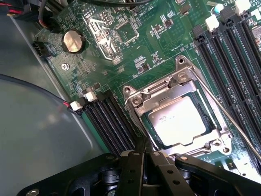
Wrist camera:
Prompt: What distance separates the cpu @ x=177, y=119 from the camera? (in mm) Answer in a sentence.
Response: It's roughly 148 mm from the lens.

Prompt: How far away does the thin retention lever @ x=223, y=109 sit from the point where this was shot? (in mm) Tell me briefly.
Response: Approximately 123 mm.

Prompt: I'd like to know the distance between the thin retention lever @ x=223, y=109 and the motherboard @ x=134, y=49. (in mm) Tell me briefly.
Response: Just about 91 mm.

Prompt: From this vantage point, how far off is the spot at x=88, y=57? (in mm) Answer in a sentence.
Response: That's 160 mm.

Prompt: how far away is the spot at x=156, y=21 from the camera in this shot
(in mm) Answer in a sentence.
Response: It's roughly 136 mm from the lens.

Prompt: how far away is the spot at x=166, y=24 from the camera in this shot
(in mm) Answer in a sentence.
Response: Its depth is about 135 mm.

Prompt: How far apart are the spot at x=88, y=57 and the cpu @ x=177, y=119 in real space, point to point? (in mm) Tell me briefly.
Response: About 106 mm apart.

